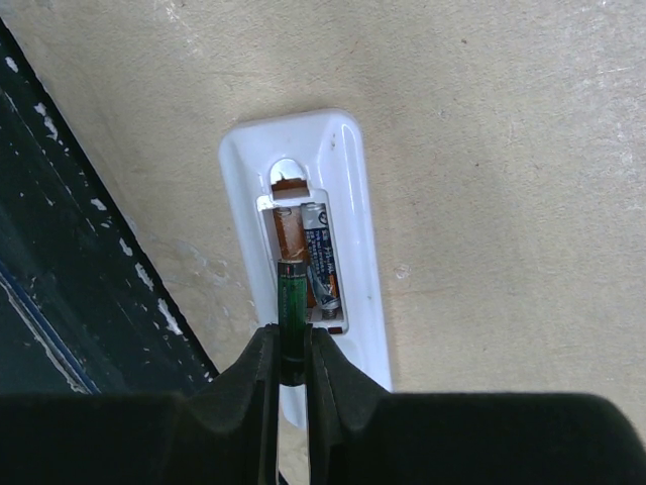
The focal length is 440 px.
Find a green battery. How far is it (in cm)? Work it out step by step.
Pixel: (293, 323)
Endpoints: (292, 261), (292, 385)
Apparent size = 385 - 261 = 124 px
Actual size ~ 3.9 cm
Depth = focal length * actual size / apparent size = 440 * 3.9 / 124 = 13.8 cm
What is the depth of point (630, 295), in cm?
16.4
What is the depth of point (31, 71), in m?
0.160
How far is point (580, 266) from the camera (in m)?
0.161
